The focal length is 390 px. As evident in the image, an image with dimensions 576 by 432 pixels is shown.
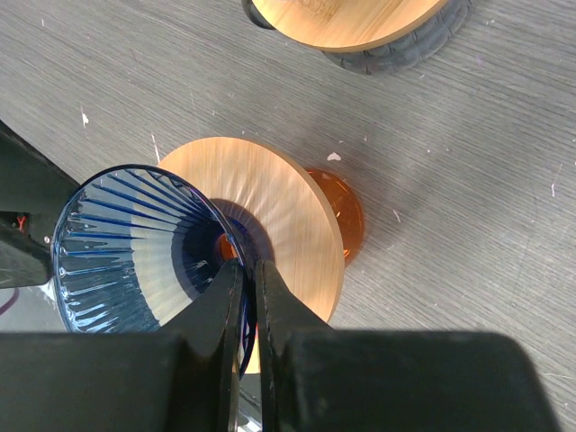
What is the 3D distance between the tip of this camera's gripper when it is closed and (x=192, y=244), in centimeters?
5.1

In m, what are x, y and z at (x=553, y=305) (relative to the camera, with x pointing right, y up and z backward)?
(0.171, -0.058, -0.264)

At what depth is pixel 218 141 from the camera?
0.598 ft

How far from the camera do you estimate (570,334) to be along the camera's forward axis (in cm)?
26.3

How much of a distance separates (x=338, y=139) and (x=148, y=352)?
284mm

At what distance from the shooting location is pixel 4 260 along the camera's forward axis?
123 mm

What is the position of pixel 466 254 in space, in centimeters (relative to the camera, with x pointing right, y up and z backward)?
(12.3, -2.7, -28.0)

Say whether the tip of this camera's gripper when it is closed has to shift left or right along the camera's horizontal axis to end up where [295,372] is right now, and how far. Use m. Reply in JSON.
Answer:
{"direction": "right", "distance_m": 0.016}

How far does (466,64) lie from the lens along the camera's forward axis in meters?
0.264

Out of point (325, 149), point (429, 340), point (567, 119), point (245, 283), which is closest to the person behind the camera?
point (429, 340)

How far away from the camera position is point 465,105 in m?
0.267

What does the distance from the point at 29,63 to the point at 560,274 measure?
545 millimetres

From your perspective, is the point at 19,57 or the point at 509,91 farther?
the point at 19,57

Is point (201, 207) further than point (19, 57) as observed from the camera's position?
No

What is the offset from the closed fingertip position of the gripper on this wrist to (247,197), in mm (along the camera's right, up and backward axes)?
(-4, 28, -32)

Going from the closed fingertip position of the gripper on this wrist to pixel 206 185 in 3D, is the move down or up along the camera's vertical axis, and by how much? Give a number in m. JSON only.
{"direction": "up", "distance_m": 0.035}

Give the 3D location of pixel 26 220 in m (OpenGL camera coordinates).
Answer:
(-0.244, -0.004, -0.343)

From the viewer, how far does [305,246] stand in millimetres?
172

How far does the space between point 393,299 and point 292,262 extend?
156 millimetres

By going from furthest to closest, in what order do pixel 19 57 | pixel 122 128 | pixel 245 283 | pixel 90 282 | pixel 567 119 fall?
pixel 19 57
pixel 122 128
pixel 567 119
pixel 90 282
pixel 245 283

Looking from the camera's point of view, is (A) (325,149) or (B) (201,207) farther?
(A) (325,149)

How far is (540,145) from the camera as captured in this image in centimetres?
25.5

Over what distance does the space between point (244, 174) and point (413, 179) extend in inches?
6.04

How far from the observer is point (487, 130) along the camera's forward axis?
0.265 meters

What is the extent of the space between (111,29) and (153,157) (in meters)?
0.134

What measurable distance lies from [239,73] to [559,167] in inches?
9.37

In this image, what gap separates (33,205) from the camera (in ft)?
0.533
